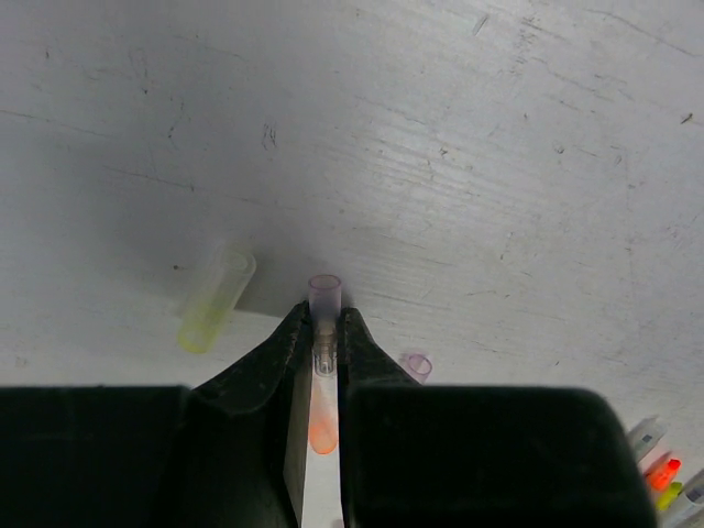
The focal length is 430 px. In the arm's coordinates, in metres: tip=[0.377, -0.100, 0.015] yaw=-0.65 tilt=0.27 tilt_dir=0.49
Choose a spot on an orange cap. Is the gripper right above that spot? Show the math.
Orange cap: at (663, 473)
Where the gripper would land: (328, 316)
Error right in the picture ≈ 0.192 m
Error up in the picture ≈ -0.142 m
Picture right, in the arm's axes = (cos(yaw), sin(yaw)) = (cos(-0.65), sin(-0.65)) = (0.796, -0.605)
Picture up, in the arm's axes = (-sin(yaw), cos(yaw)) = (0.605, 0.796)
Move = error right × picture right + error up × picture up = 0.192 × (0.796, -0.605) + (-0.142) × (0.605, 0.796) = (0.067, -0.229) m
Goal = tip + move = (0.377, -0.100) + (0.067, -0.229) = (0.444, -0.329) m
Distance to move = √(0.067² + (-0.229)²) = 0.239 m
Lined up (within 0.02 m)? 0.239 ≥ 0.02, so no
